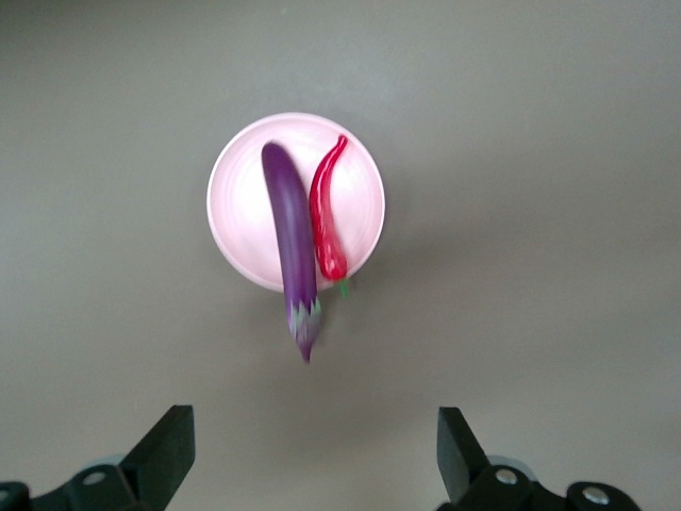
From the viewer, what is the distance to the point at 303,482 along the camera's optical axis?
1.896 feet

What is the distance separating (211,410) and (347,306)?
234mm

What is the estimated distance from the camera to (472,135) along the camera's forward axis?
0.468 m

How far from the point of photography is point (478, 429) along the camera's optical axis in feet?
1.836

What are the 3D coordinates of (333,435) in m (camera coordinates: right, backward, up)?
(-0.014, -0.560, -0.239)

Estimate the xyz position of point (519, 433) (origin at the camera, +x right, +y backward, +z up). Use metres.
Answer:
(0.241, -0.562, -0.238)

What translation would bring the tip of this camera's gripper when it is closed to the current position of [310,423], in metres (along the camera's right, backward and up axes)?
(-0.035, -0.391, -0.158)

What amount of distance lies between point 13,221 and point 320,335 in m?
0.391

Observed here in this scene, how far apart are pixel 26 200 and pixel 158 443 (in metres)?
0.494

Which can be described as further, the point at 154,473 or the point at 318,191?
the point at 318,191

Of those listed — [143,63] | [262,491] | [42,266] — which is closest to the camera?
[143,63]

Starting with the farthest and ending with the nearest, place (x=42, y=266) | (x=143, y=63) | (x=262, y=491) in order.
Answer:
(x=262, y=491)
(x=42, y=266)
(x=143, y=63)

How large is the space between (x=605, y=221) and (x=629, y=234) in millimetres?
35

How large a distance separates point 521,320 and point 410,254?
0.170 metres

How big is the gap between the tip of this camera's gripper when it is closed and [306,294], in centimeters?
28.9

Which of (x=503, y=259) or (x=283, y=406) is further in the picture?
(x=283, y=406)

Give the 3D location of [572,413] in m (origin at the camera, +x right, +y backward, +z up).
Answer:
(0.311, -0.556, -0.208)

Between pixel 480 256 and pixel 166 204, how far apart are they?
380 mm

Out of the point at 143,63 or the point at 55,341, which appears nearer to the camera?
the point at 143,63

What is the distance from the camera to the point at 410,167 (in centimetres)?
47.7

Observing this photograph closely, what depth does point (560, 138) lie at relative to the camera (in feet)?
1.541

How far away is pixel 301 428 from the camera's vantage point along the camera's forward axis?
0.557 metres

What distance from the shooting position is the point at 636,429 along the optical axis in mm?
563

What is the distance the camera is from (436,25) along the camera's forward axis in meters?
0.440

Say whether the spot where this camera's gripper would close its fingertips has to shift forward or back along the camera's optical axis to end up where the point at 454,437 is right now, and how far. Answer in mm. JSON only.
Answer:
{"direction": "back", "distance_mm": 37}

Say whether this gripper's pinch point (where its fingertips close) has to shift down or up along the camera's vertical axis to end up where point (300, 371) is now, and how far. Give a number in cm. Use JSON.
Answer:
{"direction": "down", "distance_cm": 8.2}

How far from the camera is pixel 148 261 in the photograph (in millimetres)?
499
